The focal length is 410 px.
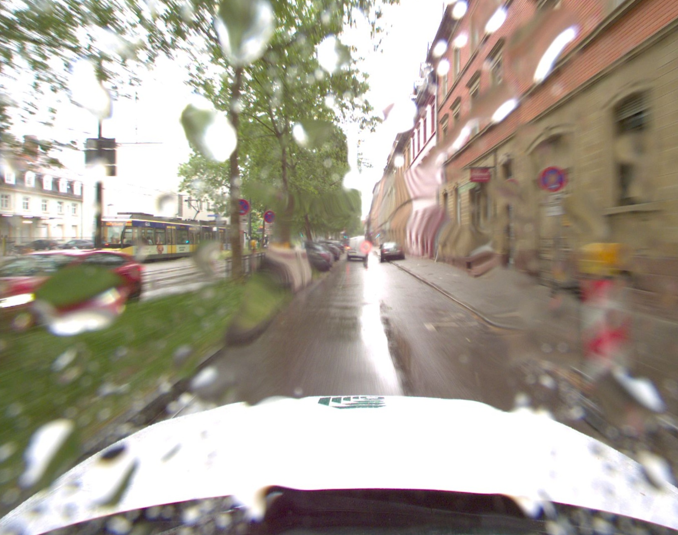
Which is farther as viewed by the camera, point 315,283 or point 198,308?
point 315,283

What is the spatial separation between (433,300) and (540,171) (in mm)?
3889

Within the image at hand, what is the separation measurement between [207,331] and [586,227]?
7937 millimetres

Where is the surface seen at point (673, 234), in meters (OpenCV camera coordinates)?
(5.26, -0.53, 6.28)

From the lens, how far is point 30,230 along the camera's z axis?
65.0 meters

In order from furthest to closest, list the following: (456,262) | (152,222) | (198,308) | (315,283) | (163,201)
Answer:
(163,201) > (152,222) > (315,283) > (456,262) > (198,308)

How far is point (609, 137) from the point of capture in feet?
25.8

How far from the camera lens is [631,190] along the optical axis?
875cm

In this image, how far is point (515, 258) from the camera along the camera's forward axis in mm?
12489

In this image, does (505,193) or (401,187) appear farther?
(401,187)

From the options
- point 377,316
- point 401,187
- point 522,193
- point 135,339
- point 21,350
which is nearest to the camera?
point 21,350

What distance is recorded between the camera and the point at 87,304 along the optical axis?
25.8ft

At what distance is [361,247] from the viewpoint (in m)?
31.6

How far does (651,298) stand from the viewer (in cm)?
670

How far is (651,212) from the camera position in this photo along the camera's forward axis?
6.71 m

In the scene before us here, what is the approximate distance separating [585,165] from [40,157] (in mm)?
15564

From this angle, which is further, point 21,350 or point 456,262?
point 456,262

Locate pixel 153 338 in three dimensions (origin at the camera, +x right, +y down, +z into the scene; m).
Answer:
(-2.69, 1.01, 6.04)

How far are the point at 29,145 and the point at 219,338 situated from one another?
1239cm

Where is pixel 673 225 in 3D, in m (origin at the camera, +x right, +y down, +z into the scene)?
(5.26, -0.67, 6.28)

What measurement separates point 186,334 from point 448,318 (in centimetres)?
491

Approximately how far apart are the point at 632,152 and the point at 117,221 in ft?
88.0

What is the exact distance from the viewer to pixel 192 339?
18.3 feet
